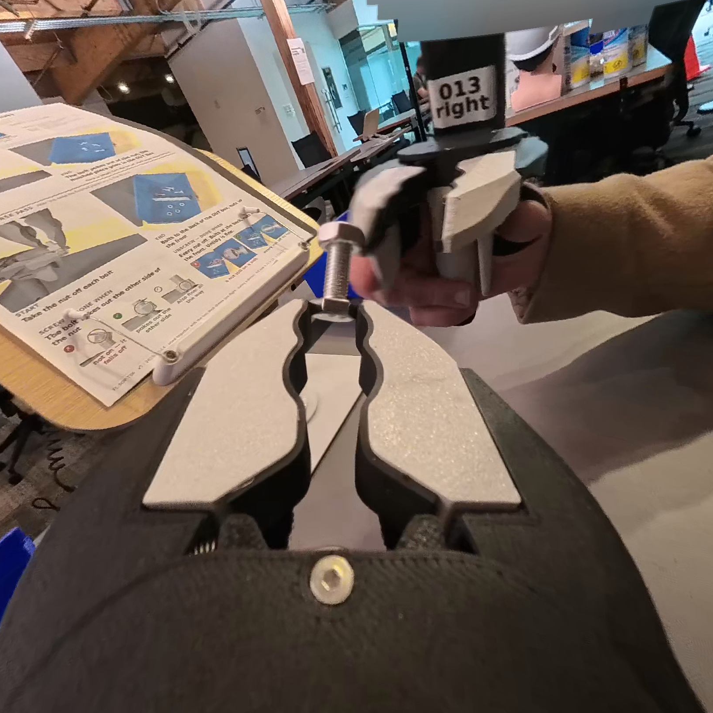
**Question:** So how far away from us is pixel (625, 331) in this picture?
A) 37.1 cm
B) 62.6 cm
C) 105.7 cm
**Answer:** A) 37.1 cm

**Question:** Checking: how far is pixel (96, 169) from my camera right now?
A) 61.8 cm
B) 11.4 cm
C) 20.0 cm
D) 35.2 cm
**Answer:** D) 35.2 cm

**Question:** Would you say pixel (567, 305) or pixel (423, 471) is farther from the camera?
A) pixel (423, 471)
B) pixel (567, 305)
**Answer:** B) pixel (567, 305)

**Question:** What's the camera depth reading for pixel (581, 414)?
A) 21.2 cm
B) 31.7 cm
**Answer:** B) 31.7 cm

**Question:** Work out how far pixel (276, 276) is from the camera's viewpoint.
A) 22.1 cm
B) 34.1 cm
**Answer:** B) 34.1 cm

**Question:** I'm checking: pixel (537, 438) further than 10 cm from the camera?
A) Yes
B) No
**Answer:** B) No

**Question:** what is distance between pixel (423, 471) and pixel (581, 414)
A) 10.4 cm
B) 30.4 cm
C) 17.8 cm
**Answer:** B) 30.4 cm

